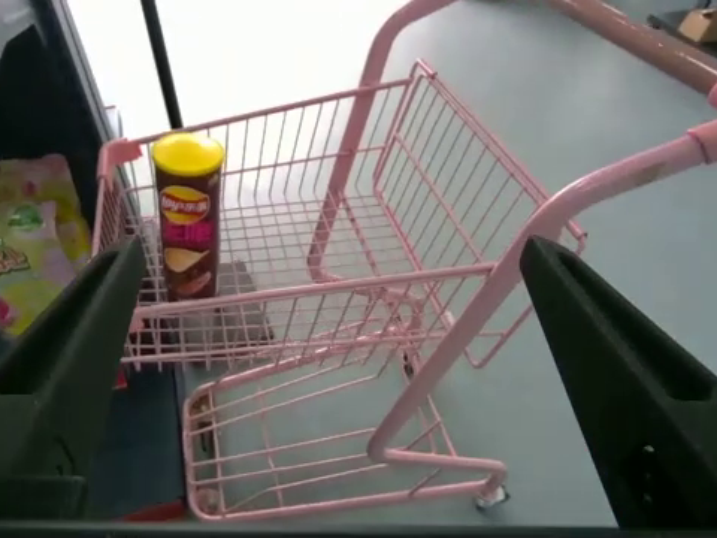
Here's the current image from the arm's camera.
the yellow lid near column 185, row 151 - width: 6.6 cm
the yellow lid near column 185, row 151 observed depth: 47.1 cm
